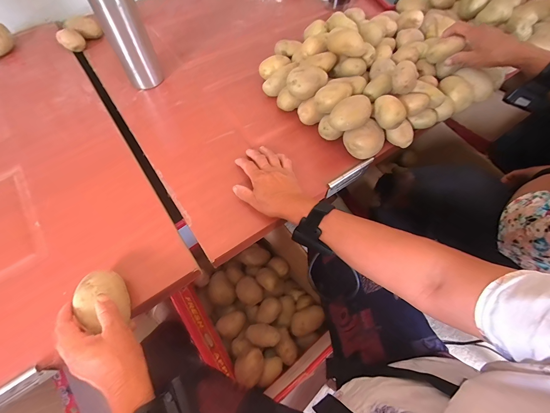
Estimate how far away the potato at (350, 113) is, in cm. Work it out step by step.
Endpoints: (328, 115), (371, 115)
Real span ≈ 7.0 cm
Apparent span = 371 − 328 = 43 px
Focal length ≈ 270 px
Depth = focal length × real span / apparent span = 270 × 7.0 / 43 = 44.0 cm
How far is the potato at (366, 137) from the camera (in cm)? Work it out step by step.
Endpoints: (346, 150), (383, 131)
Real span ≈ 7.4 cm
Apparent span = √((383 − 346)² + (150 − 131)²) = 42 px
Depth = focal length × real span / apparent span = 270 × 7.4 / 42 = 47.6 cm
